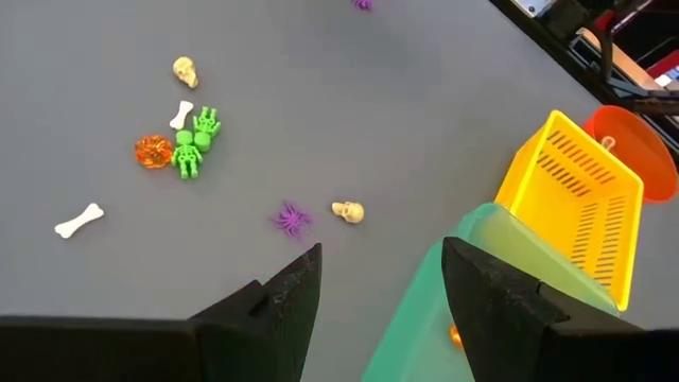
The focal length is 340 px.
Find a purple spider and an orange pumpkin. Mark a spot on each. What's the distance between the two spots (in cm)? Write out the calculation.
Purple spider: pixel (291, 221), depth ≈ 25.0 cm
Orange pumpkin: pixel (152, 151), depth ≈ 23.1 cm
Offset across the image ≈ 10.4 cm
Depth offset = 25.0 − 23.1 = 1.9 cm
Total distance = √(offset across the image² + depth offset²) = √(10.4² + 1.9²) = 10.6 cm
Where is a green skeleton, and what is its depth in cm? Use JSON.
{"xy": [196, 138], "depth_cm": 24.2}
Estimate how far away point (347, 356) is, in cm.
23.0
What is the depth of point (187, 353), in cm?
3.6
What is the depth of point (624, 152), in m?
0.409
